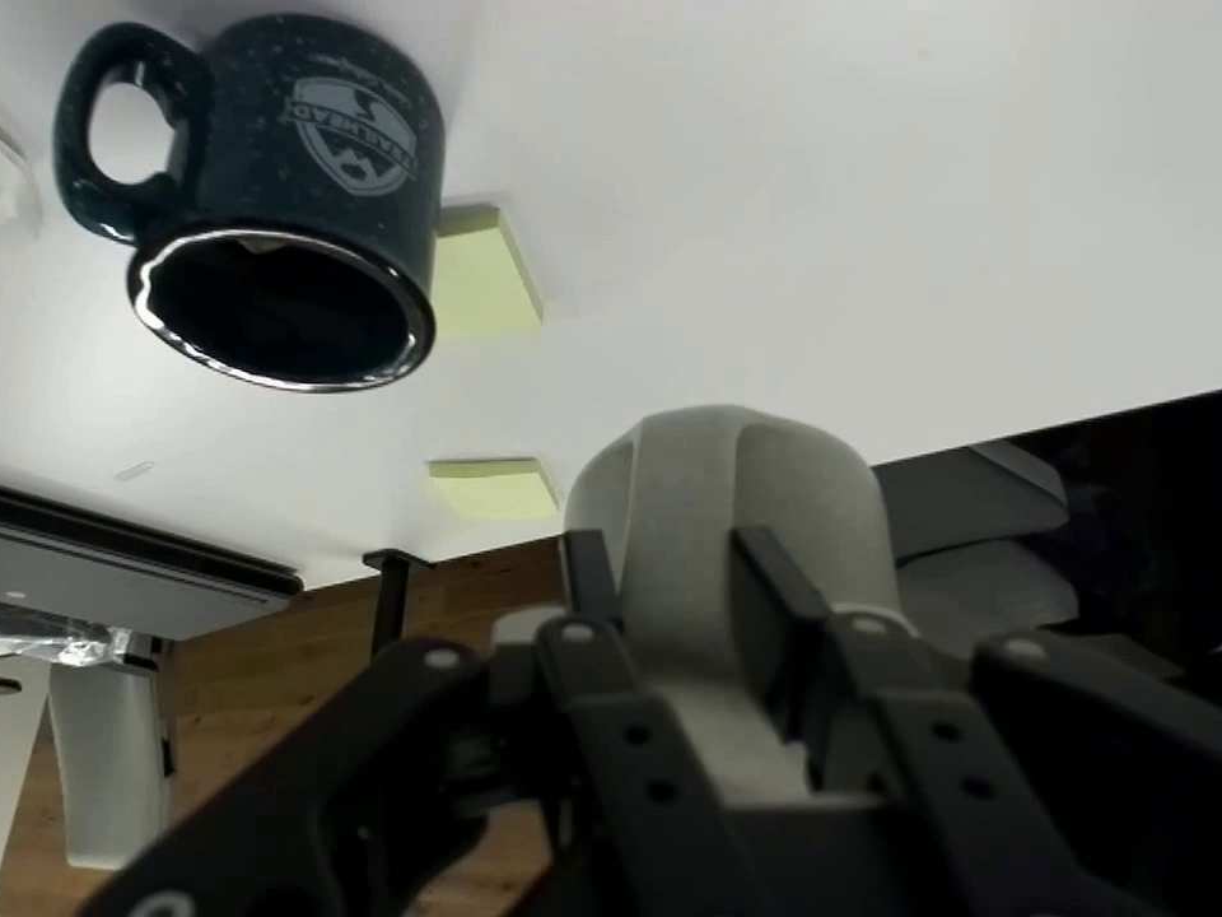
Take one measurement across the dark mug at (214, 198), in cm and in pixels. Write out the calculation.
True span ~ 11.9 cm
Edges: (58, 191), (439, 209)
Span in the image = sqrt((439 - 58)**2 + (209 - 191)**2) = 381 px
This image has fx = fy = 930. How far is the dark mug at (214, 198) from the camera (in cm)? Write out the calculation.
Depth = focal length * true span / span in the image = 930 * 11.9 / 381 = 29.0 cm
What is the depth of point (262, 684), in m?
2.56
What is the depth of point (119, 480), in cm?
70.7
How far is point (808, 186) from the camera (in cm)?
37.9
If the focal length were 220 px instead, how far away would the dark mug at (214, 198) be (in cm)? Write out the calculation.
Depth = focal length * true span / span in the image = 220 * 11.9 / 381 = 6.9 cm
